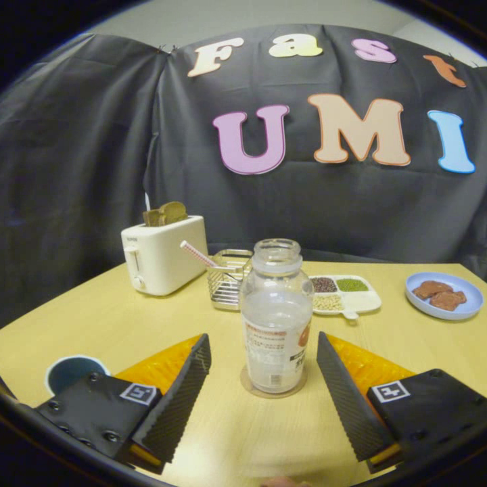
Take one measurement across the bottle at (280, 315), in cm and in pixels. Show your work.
True size ≈ 5.3 cm
Opposite edges: (241, 313), (310, 318)
Size in pixels = √((310 - 241)² + (318 - 313)²) = 69 px
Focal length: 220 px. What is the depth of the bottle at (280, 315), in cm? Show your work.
Depth = focal length × true size / size in pixels = 220 × 5.3 / 69 = 16.9 cm
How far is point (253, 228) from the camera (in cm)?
84.4
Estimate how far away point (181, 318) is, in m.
0.356
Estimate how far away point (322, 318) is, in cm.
34.6
